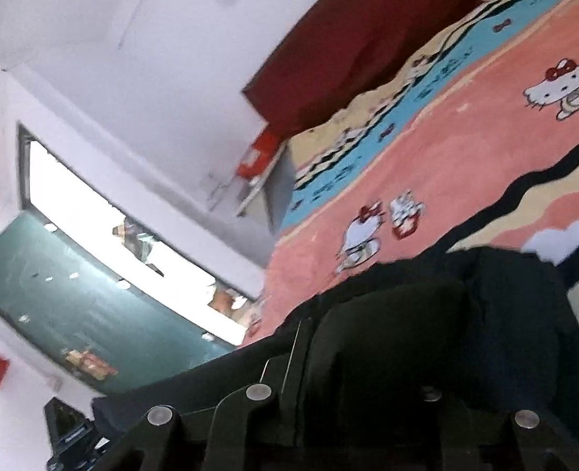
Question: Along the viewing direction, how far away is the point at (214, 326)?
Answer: about 239.0cm

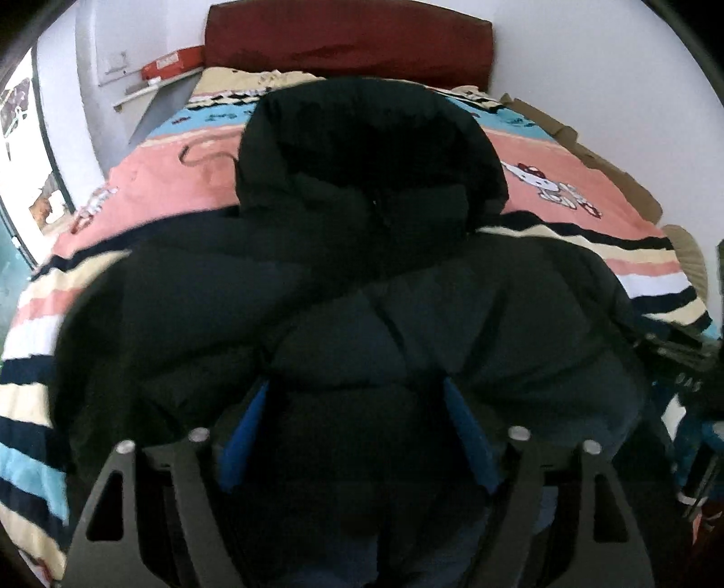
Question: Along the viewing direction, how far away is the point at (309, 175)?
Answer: about 22.7cm

